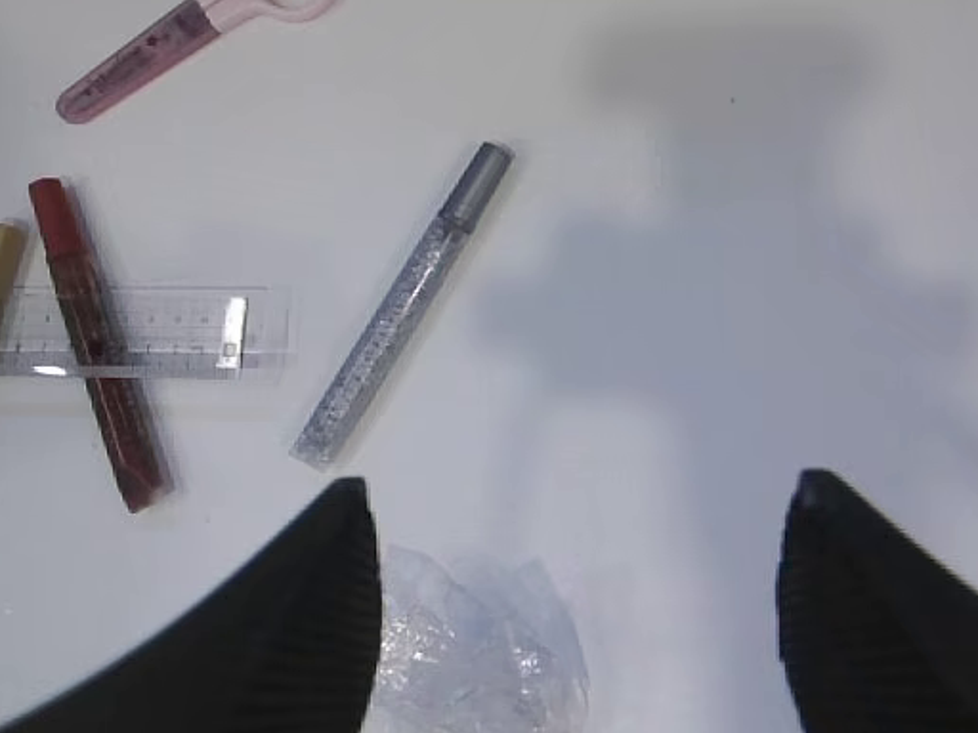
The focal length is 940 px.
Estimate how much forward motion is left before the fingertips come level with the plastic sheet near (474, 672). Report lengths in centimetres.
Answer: Something like 13.5 cm.
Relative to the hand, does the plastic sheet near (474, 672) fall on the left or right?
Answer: Left, as far as I can tell.
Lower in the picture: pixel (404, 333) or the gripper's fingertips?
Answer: In the picture, the gripper's fingertips appear lower than pixel (404, 333).
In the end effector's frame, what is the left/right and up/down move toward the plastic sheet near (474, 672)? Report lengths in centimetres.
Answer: Move 3.1 cm left and 16.7 cm down.
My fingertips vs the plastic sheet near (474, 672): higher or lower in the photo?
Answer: In the photo, the fingertips appear higher than the plastic sheet near (474, 672).
